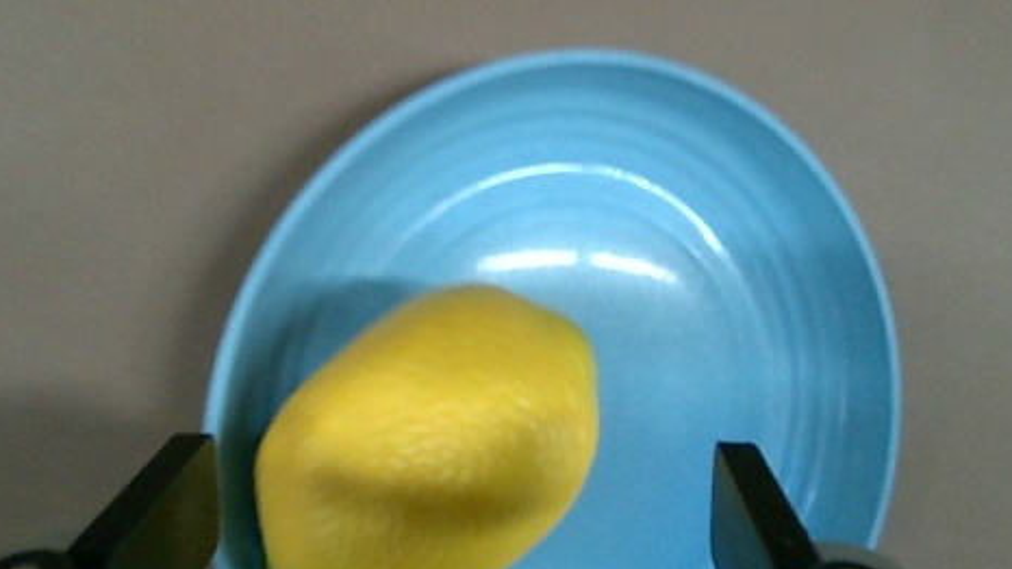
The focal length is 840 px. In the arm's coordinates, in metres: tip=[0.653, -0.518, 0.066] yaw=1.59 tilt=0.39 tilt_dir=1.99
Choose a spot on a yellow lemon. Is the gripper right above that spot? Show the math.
Yellow lemon: at (431, 450)
Going straight down, the gripper lands at: (460, 475)
Offset right in the image ≈ -0.006 m
Offset up in the image ≈ 0.004 m
Image right, in the arm's axes = (cos(yaw), sin(yaw)) = (cos(1.59), sin(1.59)) = (-0.019, 1.000)
Image up, in the arm's axes = (-sin(yaw), cos(yaw)) = (-1.000, -0.019)
Move = offset right × image right + offset up × image up = -0.006 × (-0.019, 1.000) + 0.004 × (-1.000, -0.019) = (-0.004, -0.006) m
Target = tip + move = (0.653, -0.518) + (-0.004, -0.006) = (0.649, -0.524) m
Distance to move = √((-0.004)² + (-0.006)²) = 0.007 m
Lined up (within 0.02 m)? 0.007 < 0.02, so yes
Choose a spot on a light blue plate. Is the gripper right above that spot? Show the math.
Light blue plate: at (776, 287)
Going straight down, the gripper lands at: (460, 475)
Offset right in the image ≈ 0.116 m
Offset up in the image ≈ 0.028 m
Image right, in the arm's axes = (cos(yaw), sin(yaw)) = (cos(1.59), sin(1.59)) = (-0.019, 1.000)
Image up, in the arm's axes = (-sin(yaw), cos(yaw)) = (-1.000, -0.019)
Move = offset right × image right + offset up × image up = 0.116 × (-0.019, 1.000) + 0.028 × (-1.000, -0.019) = (-0.030, 0.115) m
Target = tip + move = (0.653, -0.518) + (-0.030, 0.115) = (0.623, -0.403) m
Distance to move = √((-0.030)² + 0.115²) = 0.119 m
Lined up (within 0.02 m)? 0.119 ≥ 0.02, so no
